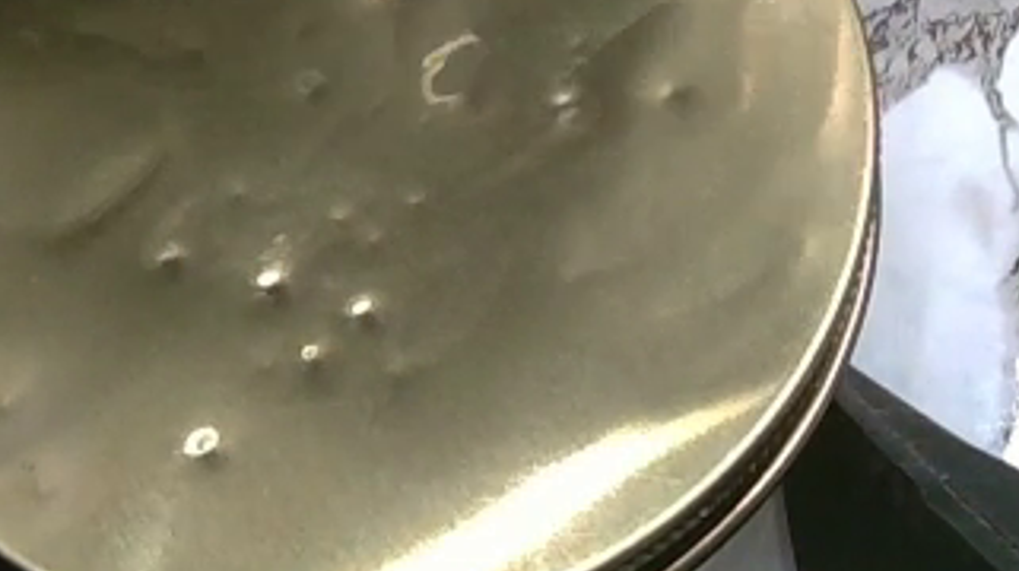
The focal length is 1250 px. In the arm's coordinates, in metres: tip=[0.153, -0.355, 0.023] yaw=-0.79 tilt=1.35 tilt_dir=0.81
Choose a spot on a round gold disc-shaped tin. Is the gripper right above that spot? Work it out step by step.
Round gold disc-shaped tin: at (353, 176)
Going straight down, the gripper lands at: (450, 378)
Offset right in the image ≈ 0.001 m
Offset up in the image ≈ -0.005 m (measured parallel to the ground, though from here the point appears above the landing spot)
Image right, in the arm's axes = (cos(yaw), sin(yaw)) = (cos(-0.79), sin(-0.79)) = (0.704, -0.710)
Image up, in the arm's axes = (-sin(yaw), cos(yaw)) = (0.710, 0.704)
Move = offset right * image right + offset up * image up = 0.001 * (0.704, -0.710) + (-0.005) * (0.710, 0.704) = (-0.003, -0.004) m
Target = tip + move = (0.153, -0.355) + (-0.003, -0.004) = (0.150, -0.359) m
Length of the move = sqrt((-0.003)^2 + (-0.004)^2) = 0.005 m
Lined up (within 0.02 m)? 0.005 < 0.02, so yes
